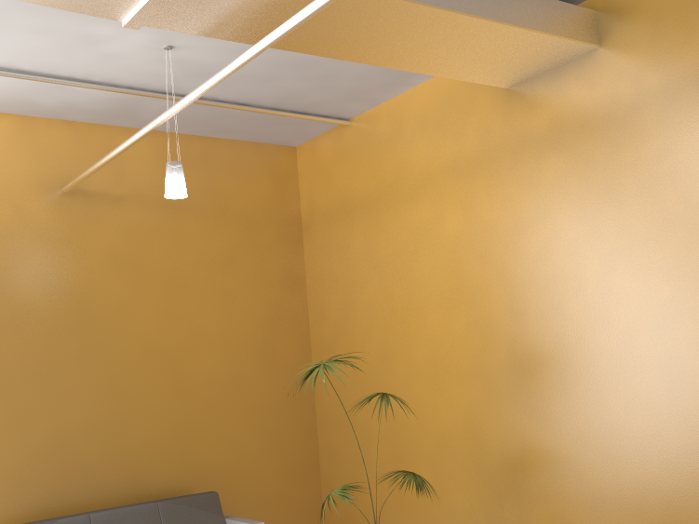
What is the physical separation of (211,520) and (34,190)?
3579 millimetres

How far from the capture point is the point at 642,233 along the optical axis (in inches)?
233

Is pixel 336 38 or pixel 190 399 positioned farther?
pixel 190 399

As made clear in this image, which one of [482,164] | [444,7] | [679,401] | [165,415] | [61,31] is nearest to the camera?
[444,7]

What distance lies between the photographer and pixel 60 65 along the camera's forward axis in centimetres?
692

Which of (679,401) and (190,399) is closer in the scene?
(679,401)

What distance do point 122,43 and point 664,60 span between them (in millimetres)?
4098

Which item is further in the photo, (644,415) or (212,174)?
(212,174)

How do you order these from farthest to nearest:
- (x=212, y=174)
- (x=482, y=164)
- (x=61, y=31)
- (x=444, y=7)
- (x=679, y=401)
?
1. (x=212, y=174)
2. (x=482, y=164)
3. (x=61, y=31)
4. (x=679, y=401)
5. (x=444, y=7)

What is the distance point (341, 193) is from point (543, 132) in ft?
9.51

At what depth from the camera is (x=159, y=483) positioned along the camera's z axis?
8230mm

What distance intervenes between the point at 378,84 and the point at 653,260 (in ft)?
10.7

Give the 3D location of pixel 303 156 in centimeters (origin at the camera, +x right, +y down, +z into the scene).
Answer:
(-53, -123, 967)

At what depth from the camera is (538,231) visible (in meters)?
6.72

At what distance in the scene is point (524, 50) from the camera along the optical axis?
6171 mm

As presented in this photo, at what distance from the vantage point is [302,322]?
9483 mm

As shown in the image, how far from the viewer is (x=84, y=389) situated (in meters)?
7.96

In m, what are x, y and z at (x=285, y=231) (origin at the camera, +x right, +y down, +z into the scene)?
(-0.74, -0.35, 9.54)

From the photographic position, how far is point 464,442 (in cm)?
740

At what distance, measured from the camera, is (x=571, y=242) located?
6.45 meters

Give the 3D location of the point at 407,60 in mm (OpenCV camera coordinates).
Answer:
(431, -1505, 6144)

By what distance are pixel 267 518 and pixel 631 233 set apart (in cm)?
505

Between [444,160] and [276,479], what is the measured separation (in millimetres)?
3925
